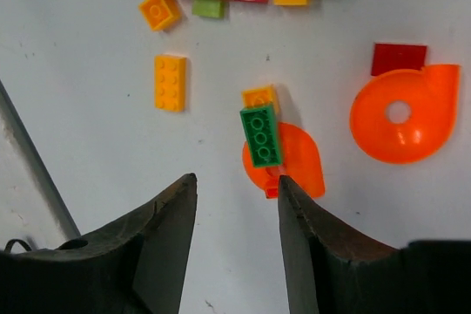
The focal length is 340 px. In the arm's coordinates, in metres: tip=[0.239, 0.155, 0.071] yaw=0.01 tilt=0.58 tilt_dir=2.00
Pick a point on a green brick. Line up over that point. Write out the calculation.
Green brick: pixel (259, 119)
Going straight down, the gripper lands at: (256, 152)
Gap right in the picture ≈ 0.002 m
Gap up in the picture ≈ 0.017 m
Picture right, in the arm's axes = (cos(yaw), sin(yaw)) = (cos(0.01), sin(0.01)) = (1.000, 0.010)
Picture up, in the arm's axes = (-sin(yaw), cos(yaw)) = (-0.010, 1.000)
Move = gap right × picture right + gap up × picture up = 0.002 × (1.000, 0.010) + 0.017 × (-0.010, 1.000) = (0.002, 0.017) m
Target = tip + move = (0.239, 0.155) + (0.002, 0.017) = (0.241, 0.172) m
Length of the move = √(0.002² + 0.017²) = 0.017 m
Lined up already (within 0.02 m)? 0.017 < 0.02, so yes
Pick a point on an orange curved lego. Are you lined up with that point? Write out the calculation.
Orange curved lego: pixel (429, 89)
Going straight down, the gripper lands at: (256, 152)
Gap right in the picture ≈ 0.081 m
Gap up in the picture ≈ 0.035 m
Picture right, in the arm's axes = (cos(yaw), sin(yaw)) = (cos(0.01), sin(0.01)) = (1.000, 0.010)
Picture up, in the arm's axes = (-sin(yaw), cos(yaw)) = (-0.010, 1.000)
Move = gap right × picture right + gap up × picture up = 0.081 × (1.000, 0.010) + 0.035 × (-0.010, 1.000) = (0.081, 0.036) m
Target = tip + move = (0.239, 0.155) + (0.081, 0.036) = (0.320, 0.191) m
Length of the move = √(0.081² + 0.036²) = 0.089 m
Lined up (within 0.02 m)? 0.089 ≥ 0.02, so no
